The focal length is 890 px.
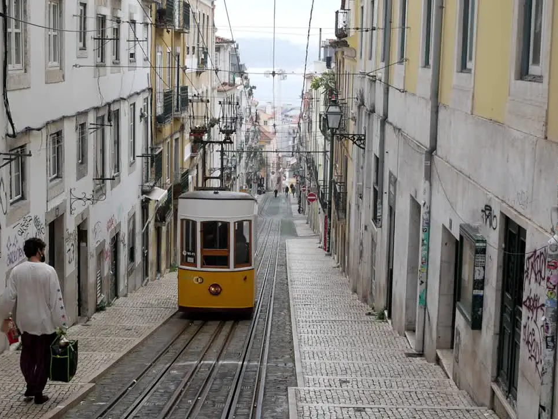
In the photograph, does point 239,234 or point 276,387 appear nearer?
point 276,387

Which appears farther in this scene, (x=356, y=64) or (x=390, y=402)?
(x=356, y=64)

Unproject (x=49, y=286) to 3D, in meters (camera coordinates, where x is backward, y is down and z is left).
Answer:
(-7.57, 0.66, 1.96)

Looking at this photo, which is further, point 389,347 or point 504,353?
point 389,347

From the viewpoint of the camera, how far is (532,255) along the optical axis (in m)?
7.30

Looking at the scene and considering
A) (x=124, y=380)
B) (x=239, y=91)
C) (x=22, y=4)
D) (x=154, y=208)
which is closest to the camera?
(x=124, y=380)

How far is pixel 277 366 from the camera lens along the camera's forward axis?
12117mm

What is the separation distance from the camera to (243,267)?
16637 mm

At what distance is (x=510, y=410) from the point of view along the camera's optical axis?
787 cm

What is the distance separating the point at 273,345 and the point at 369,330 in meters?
1.92

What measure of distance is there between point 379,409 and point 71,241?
28.0 ft

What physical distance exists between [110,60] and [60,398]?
12225mm

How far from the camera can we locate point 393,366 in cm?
1161

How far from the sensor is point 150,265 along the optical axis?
25.5 metres

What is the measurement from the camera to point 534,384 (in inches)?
280

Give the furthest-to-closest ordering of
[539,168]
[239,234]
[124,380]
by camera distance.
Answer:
[239,234]
[124,380]
[539,168]

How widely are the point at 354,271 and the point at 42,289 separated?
1711cm

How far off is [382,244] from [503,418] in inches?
365

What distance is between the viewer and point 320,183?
54987 mm

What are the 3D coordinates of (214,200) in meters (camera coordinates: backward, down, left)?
(-16.26, -0.17, 1.19)

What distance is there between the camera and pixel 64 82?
14.9 meters

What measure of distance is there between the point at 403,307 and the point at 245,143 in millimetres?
63221

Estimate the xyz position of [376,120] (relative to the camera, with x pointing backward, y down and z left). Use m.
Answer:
(-19.08, -1.90, -2.09)
